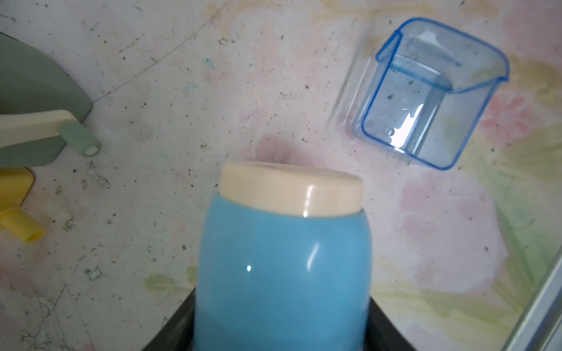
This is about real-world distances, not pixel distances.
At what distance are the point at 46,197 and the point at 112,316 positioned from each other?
0.10 metres

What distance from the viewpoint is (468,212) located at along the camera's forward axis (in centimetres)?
12.4

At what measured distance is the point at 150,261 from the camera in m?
0.14

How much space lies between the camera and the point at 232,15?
5.08 inches

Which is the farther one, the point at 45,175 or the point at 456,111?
the point at 45,175

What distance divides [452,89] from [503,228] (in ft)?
0.28

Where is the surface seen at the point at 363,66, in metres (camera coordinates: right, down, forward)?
(0.055, -0.061, 0.125)

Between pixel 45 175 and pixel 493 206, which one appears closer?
pixel 493 206

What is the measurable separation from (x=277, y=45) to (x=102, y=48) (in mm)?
122

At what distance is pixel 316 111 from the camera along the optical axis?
128 millimetres

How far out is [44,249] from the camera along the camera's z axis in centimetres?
14.6

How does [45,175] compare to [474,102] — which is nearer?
[474,102]

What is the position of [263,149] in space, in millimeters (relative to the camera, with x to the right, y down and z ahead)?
(-9, -13, 131)

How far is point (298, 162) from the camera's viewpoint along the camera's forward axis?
130 millimetres

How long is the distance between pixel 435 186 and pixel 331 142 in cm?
7.0

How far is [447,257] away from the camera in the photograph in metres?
0.13

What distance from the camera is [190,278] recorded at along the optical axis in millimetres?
139

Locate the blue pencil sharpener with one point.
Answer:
(283, 258)
